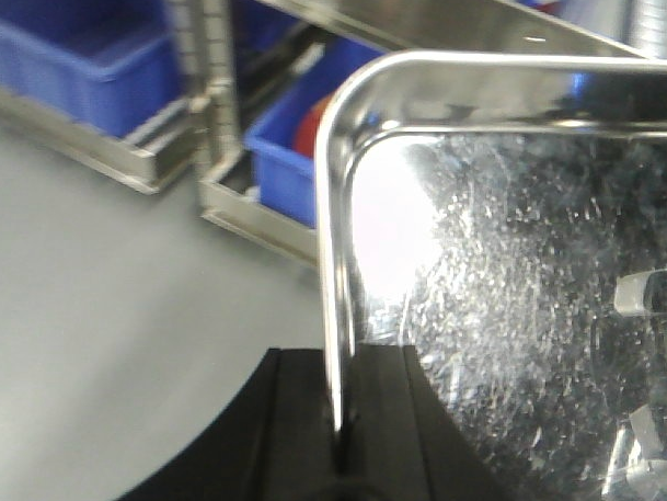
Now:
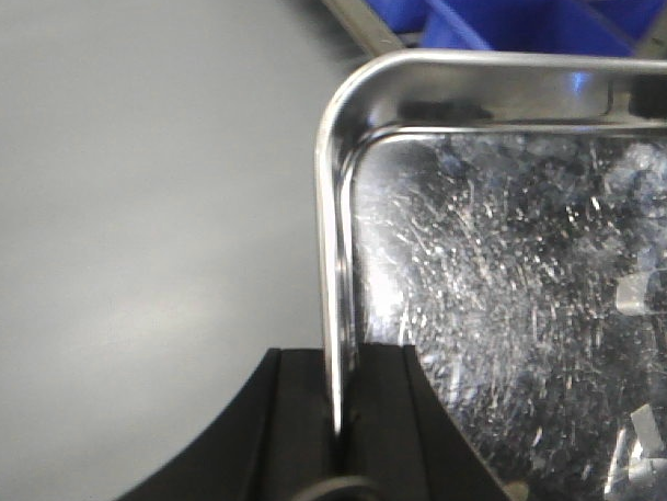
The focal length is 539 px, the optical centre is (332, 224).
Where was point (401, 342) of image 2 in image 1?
[401, 342]
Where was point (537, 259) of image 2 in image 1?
[536, 259]
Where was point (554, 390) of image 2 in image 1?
[554, 391]
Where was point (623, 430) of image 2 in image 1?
[622, 430]
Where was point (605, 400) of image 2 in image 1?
[604, 401]
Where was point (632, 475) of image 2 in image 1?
[631, 475]
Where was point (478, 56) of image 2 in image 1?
[478, 57]
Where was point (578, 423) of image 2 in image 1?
[578, 423]
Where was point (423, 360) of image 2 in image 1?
[423, 360]
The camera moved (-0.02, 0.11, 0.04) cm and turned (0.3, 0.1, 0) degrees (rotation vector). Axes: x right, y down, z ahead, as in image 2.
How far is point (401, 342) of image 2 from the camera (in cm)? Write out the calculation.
Same point in image 1: (401, 342)
Lens distortion: small
Without the rotation = (401, 342) rotated by (-0.3, -0.1, 0) degrees = (400, 345)
Disparity in y = 345 - 342 = 3 px, too small to triangulate
Estimated depth ~ 14.7 cm
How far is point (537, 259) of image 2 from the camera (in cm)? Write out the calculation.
Same point in image 1: (536, 259)
Lens distortion: small
Without the rotation = (536, 259) rotated by (-0.3, -0.1, 0) degrees = (535, 262)
Disparity in y = 262 - 259 = 3 px, too small to triangulate
Estimated depth ~ 15.8 cm
